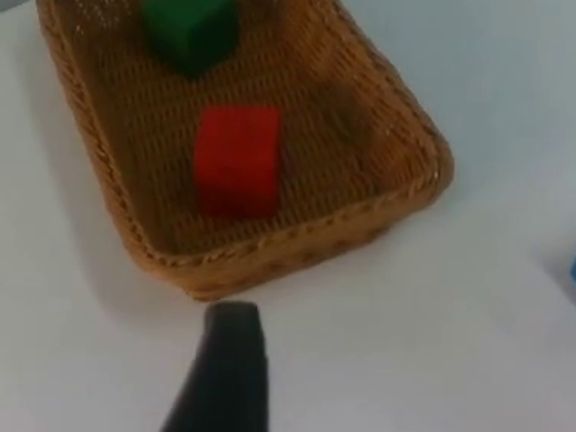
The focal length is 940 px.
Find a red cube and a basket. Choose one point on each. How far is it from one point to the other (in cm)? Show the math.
Red cube: at (237, 143), depth ≈ 56.4 cm
Basket: at (364, 157), depth ≈ 60.7 cm
Offset in the image plane ≈ 8.5 cm
Depth offset = 60.7 - 56.4 = 4.3 cm
Total distance = √(offset in the image plane² + depth offset²) = √(8.5² + 4.3²) = 9.5 cm
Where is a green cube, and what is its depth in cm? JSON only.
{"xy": [190, 13], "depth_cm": 65.3}
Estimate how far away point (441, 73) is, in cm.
68.0
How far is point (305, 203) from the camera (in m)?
0.593
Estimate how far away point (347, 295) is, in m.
0.559
